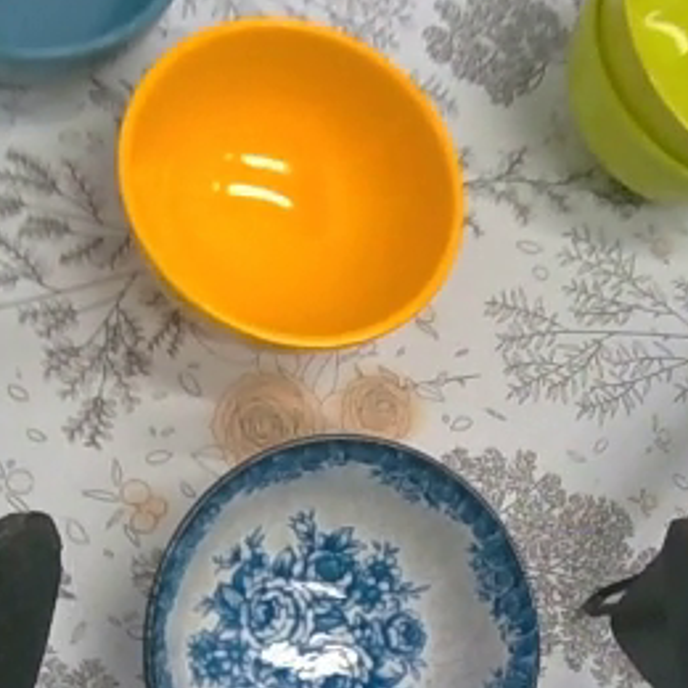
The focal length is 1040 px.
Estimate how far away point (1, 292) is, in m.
0.34
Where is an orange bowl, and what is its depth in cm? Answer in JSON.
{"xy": [292, 183], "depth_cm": 36.0}
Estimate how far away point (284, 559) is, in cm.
33.9
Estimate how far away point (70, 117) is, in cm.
36.4
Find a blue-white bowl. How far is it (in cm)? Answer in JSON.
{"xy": [337, 686], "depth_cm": 33.8}
